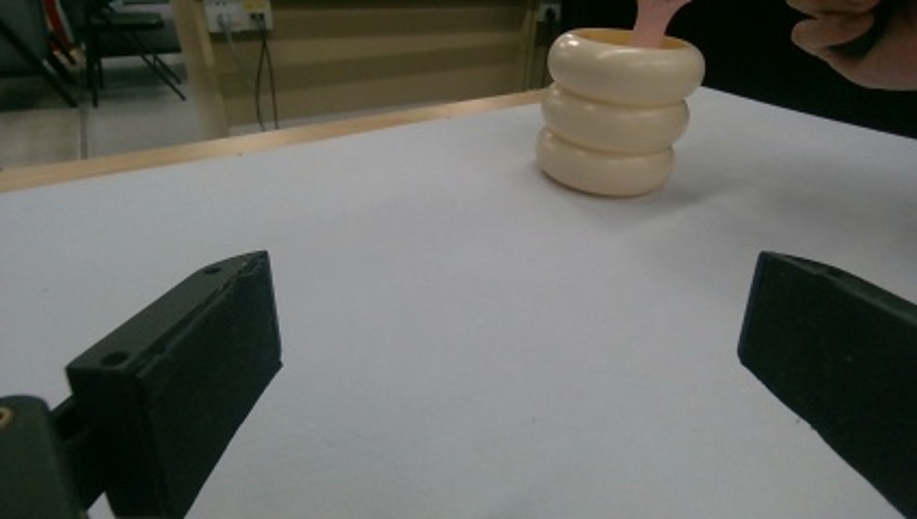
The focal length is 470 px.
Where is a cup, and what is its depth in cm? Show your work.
Location: (619, 115)
Edge pixels: (541, 101), (687, 122)
Size in the image = sqrt((687 - 541)**2 + (122 - 101)**2) = 148 px
Real size ~ 9.9 cm
Distance = focal length * real size / size in the image = 470 * 9.9 / 148 = 31.4 cm
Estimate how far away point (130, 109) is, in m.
2.522
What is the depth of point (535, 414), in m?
0.179
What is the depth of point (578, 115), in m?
0.315
